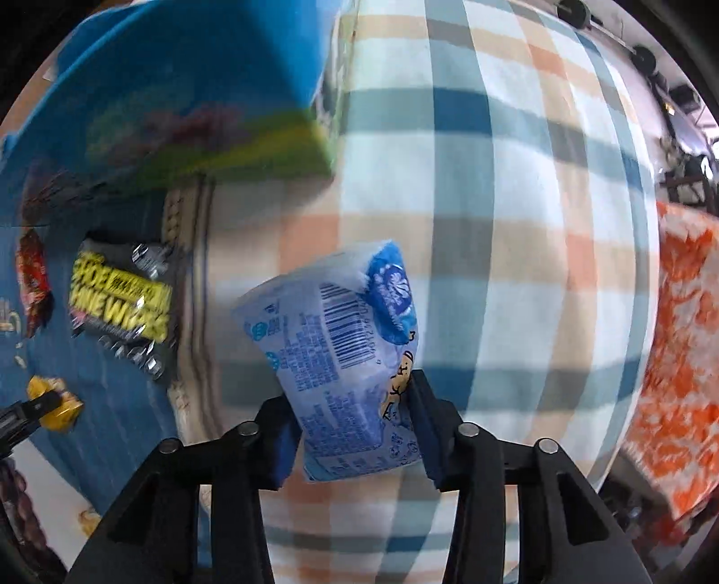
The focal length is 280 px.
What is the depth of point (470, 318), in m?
0.114
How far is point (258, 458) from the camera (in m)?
0.066
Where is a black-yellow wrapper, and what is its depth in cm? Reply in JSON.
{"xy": [122, 305], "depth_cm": 11.5}
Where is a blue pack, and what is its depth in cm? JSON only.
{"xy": [346, 359], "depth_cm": 8.5}
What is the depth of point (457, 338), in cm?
11.5
